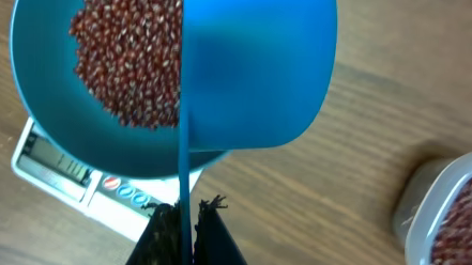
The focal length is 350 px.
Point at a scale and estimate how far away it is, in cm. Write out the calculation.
Pixel: (109, 198)
Edges: (15, 151), (144, 205)
Size in pixels = √((144 - 15)² + (205 - 151)²) = 140 px
True size ≈ 12.3 cm
Depth = focal length · true size / size in pixels = 350 · 12.3 / 140 = 30.8 cm
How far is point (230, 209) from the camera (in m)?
0.309
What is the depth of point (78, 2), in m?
0.254
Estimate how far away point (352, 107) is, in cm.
29.9
